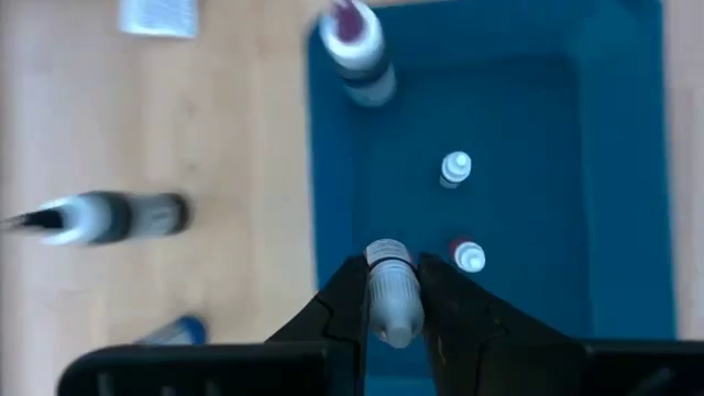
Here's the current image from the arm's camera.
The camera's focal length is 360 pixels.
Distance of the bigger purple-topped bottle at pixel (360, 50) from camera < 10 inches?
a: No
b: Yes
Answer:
b: Yes
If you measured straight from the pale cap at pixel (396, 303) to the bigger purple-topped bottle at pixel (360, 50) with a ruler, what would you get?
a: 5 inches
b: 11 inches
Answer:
a: 5 inches
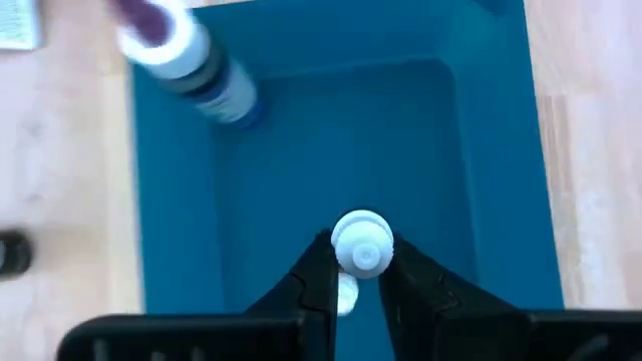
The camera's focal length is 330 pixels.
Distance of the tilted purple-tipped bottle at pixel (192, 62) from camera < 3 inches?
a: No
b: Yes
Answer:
a: No
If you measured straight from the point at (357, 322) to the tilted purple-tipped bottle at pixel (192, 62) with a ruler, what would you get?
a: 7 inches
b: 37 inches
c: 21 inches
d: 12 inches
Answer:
a: 7 inches
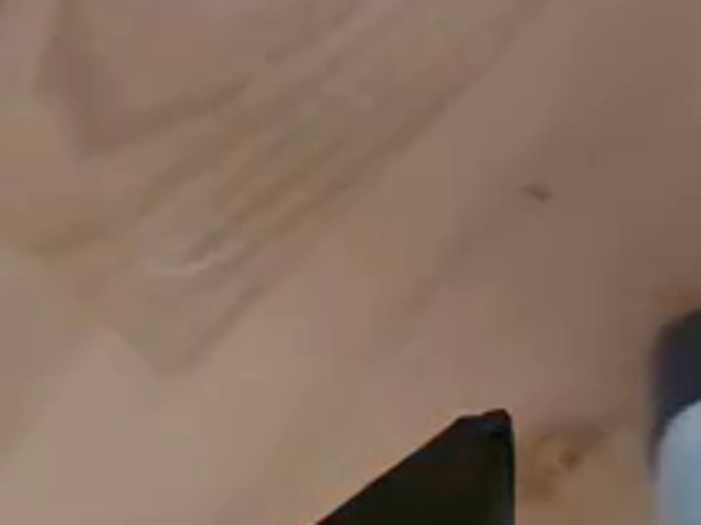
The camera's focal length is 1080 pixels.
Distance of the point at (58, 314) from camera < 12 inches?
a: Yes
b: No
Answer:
a: Yes
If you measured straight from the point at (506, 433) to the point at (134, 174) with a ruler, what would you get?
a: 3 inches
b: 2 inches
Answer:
a: 3 inches
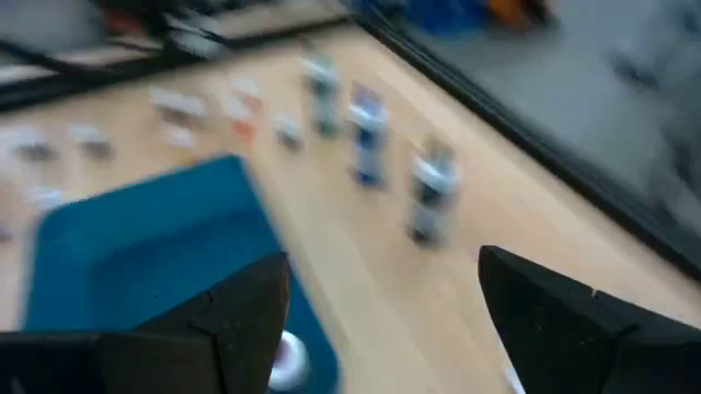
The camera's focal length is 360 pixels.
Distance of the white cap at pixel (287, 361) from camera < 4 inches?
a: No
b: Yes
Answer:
a: No
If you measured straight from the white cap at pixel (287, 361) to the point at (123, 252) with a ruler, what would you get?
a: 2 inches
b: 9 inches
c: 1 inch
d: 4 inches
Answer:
b: 9 inches
